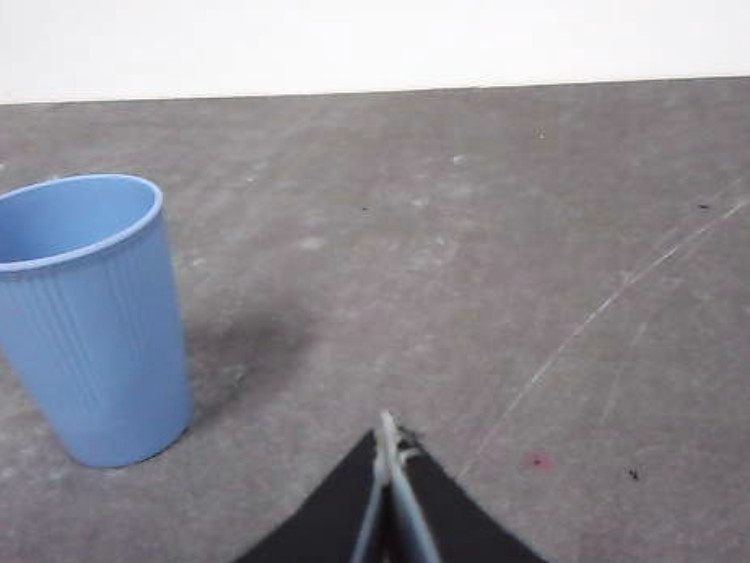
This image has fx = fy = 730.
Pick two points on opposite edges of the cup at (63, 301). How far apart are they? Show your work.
True size: about 12.3 cm
Endpoints: (45, 182), (88, 464)
Apparent size = sqrt((88 - 45)^2 + (464 - 182)^2) = 285 px
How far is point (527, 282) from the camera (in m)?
0.41
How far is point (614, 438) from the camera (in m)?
0.30
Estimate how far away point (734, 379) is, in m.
0.32
